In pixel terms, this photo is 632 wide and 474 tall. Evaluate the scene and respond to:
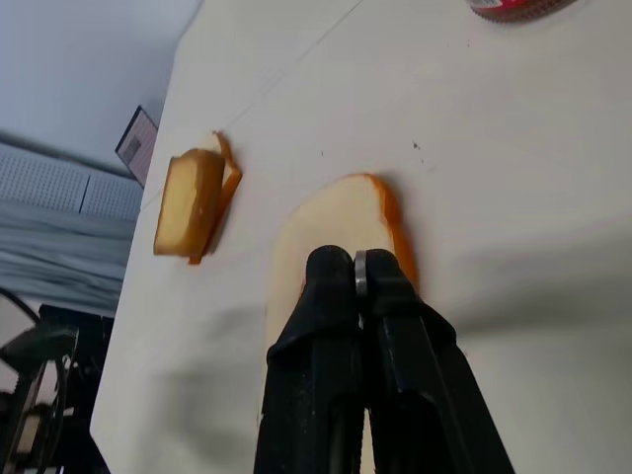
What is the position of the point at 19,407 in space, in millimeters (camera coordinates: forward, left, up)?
(214, 163, -94)

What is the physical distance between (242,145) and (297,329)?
0.323m

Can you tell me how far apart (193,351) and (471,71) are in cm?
29.6

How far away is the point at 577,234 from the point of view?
115 millimetres

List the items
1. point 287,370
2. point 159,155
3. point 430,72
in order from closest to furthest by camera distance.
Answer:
point 287,370, point 430,72, point 159,155

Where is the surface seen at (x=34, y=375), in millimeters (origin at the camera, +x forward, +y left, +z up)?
(221, 159, -79)

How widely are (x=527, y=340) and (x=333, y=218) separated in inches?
4.05

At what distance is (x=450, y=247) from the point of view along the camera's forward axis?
0.493 feet

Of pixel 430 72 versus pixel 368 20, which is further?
pixel 368 20

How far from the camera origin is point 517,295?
0.411 ft

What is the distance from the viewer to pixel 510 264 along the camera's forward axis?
0.427 feet

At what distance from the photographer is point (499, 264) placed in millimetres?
133

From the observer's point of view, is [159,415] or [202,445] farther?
[159,415]

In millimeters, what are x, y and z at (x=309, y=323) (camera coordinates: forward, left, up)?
(66, 0, -15)

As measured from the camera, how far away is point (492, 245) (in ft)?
0.449

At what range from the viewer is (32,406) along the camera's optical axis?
21.7cm

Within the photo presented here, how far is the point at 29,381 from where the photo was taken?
22.0 cm

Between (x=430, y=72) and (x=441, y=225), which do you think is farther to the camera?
(x=430, y=72)

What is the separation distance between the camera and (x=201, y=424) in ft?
0.943

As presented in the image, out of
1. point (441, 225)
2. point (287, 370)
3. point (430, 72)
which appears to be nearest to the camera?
point (287, 370)

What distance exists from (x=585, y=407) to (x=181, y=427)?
30.0 centimetres

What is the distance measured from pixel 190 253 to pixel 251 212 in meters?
0.089

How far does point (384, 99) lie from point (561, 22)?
8.6 cm
